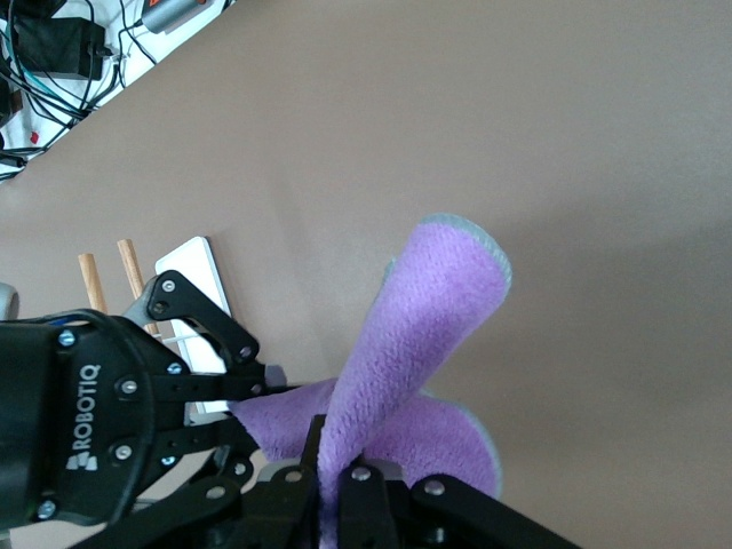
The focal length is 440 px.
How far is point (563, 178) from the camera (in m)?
0.38
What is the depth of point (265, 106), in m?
0.53
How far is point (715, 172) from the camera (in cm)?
33.5
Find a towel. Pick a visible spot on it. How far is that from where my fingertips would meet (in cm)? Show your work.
Where the fingertips would meet: at (339, 437), depth: about 16.4 cm
Towel: at (423, 332), depth: about 14.4 cm
Ahead = object depth - fingertip depth = 14.4 - 16.4 = -2.0 cm
Right of the fingertips: about 2.9 cm
Down from the fingertips: about -4.2 cm
Straight-line distance = sqrt(ahead^2 + right^2 + down^2) = sqrt((-2.0)^2 + 2.9^2 + (-4.2)^2) = 5.5 cm
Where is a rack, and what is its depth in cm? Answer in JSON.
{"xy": [201, 275], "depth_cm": 58.8}
